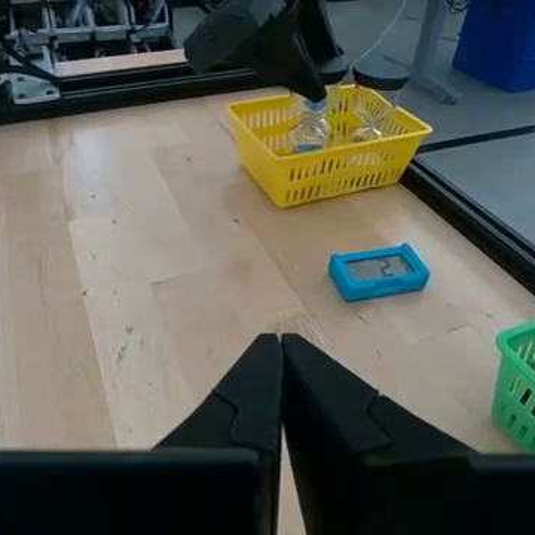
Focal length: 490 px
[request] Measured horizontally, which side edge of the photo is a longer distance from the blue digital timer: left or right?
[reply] left
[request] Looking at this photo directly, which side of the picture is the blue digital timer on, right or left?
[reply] right
